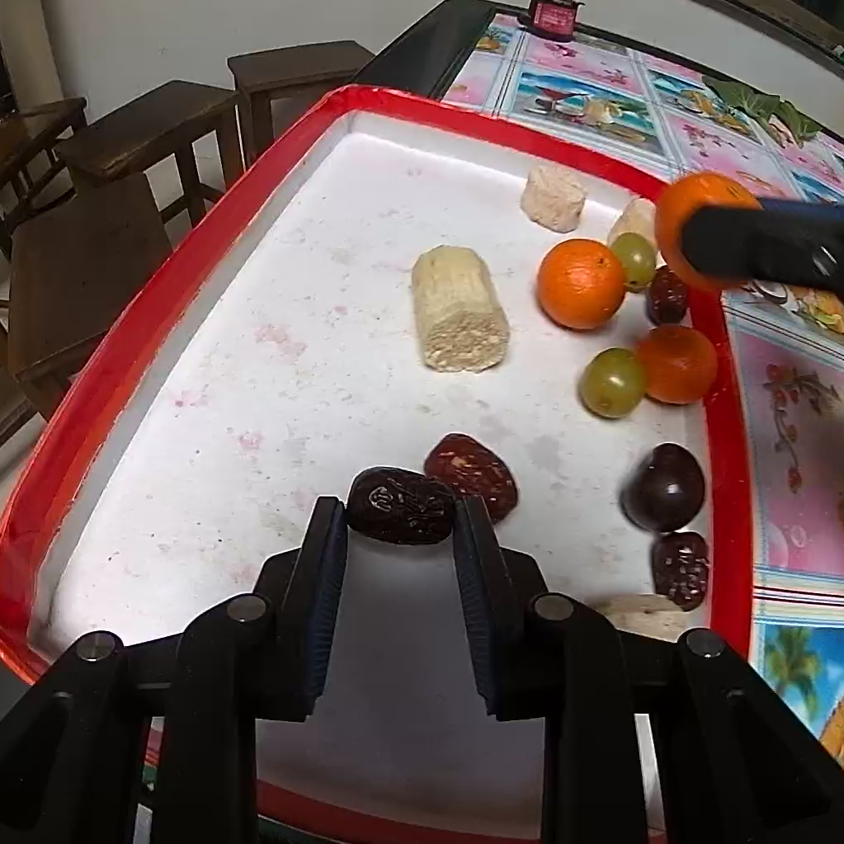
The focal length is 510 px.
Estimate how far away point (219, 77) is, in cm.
133.9
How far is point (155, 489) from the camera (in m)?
0.144
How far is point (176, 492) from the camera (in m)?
0.145
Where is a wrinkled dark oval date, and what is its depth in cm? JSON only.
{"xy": [393, 503], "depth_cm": 11.8}
